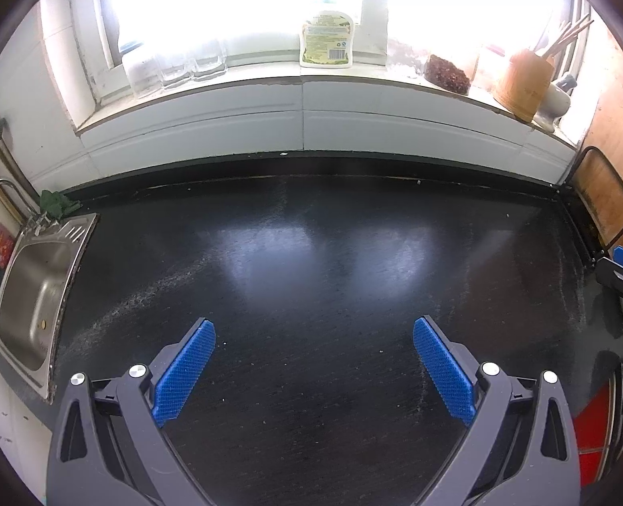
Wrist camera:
**what is the distance from camera to the dark countertop at (311, 262) minus the distance to the spot at (363, 341)**
5.4 cm

**the camera and the soap bottle at (326, 40) less than 40 cm apart?**
yes

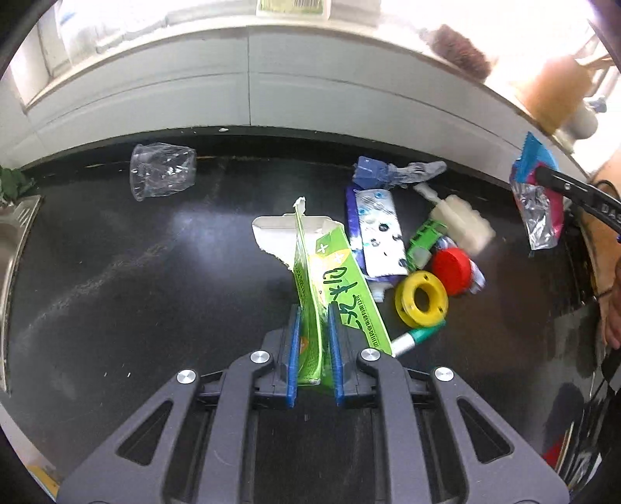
**what is the distance from camera to the spot at (126, 381) minus the distance to the spot at (391, 365)**
8.4 cm

**the camera and the spot at (502, 192) less than 59 cm apart?**
yes

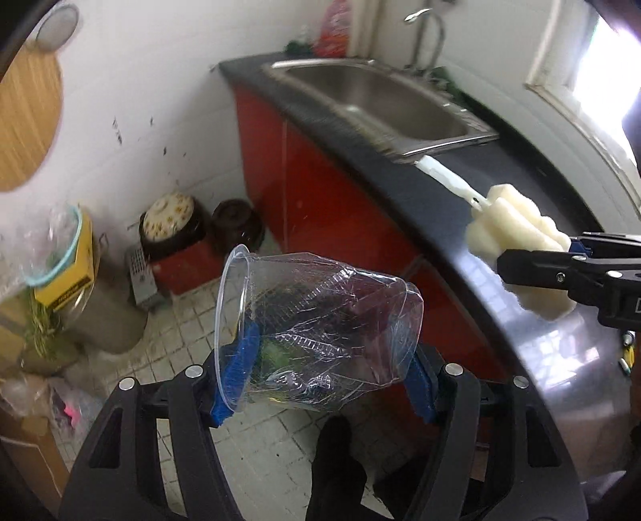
**what is the distance from camera to the spot at (467, 128) minus the distance to the crushed cup at (317, 333)**
33.2 cm

**the camera and the spot at (382, 420) less than 160 cm apart?**
yes

